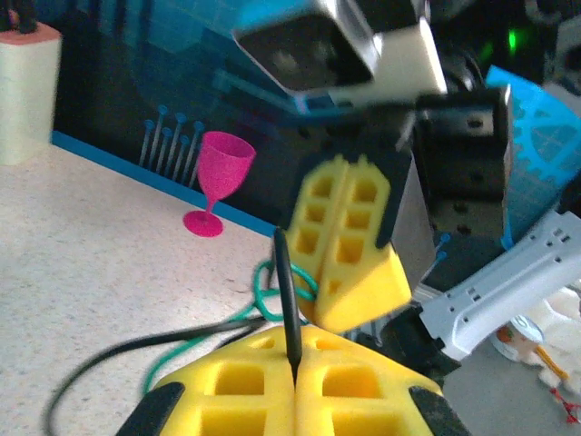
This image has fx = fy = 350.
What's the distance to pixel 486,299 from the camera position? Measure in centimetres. About 38.7 cm
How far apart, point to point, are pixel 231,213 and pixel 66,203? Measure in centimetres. About 28.6 cm
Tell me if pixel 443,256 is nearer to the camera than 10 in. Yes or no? No
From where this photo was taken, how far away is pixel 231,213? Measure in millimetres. About 719 mm
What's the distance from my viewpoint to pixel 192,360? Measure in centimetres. About 43.3 cm
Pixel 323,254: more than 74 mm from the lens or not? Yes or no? Yes
